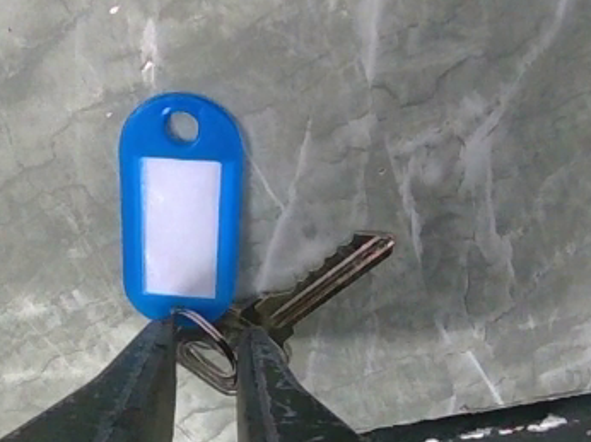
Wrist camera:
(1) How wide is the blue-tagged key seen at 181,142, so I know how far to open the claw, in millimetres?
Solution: Around 23 mm.
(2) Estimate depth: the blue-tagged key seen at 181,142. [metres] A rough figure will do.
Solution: Around 0.13 m.
